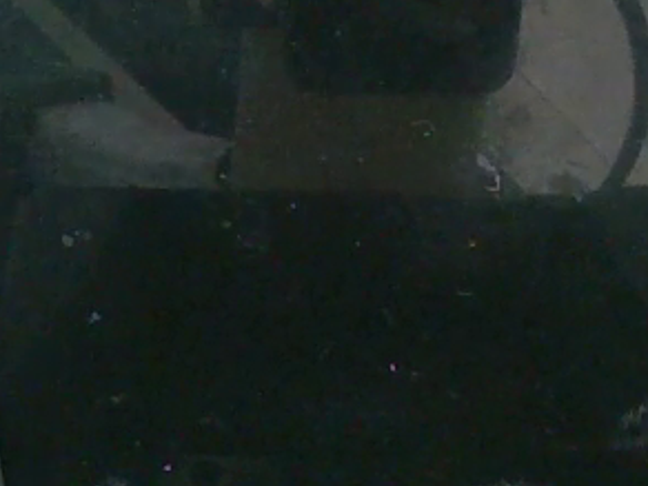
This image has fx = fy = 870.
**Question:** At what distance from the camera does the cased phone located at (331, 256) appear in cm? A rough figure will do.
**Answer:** Somewhere near 8 cm.

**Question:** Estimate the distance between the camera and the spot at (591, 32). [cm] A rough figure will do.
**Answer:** Close to 8 cm.

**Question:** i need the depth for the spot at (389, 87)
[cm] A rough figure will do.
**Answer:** Close to 8 cm.

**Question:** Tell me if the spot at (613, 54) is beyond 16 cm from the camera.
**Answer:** Nope

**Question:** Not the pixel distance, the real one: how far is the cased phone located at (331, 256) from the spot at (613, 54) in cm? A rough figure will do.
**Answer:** Approximately 3 cm.

